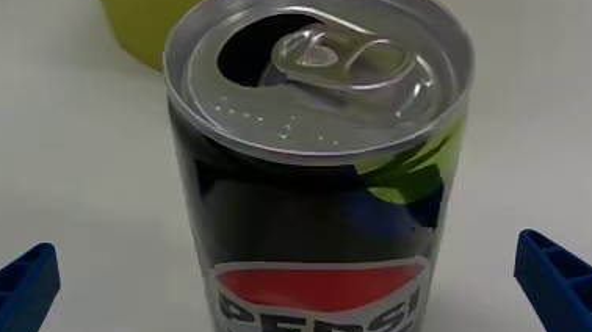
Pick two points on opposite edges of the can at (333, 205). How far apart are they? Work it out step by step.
True span: about 4.7 cm
Edges: (192, 229), (450, 186)
Apparent span = sqrt((450 - 192)^2 + (229 - 186)^2) = 262 px
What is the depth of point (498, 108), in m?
0.241
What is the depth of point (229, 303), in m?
0.115
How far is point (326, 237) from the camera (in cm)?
9.5
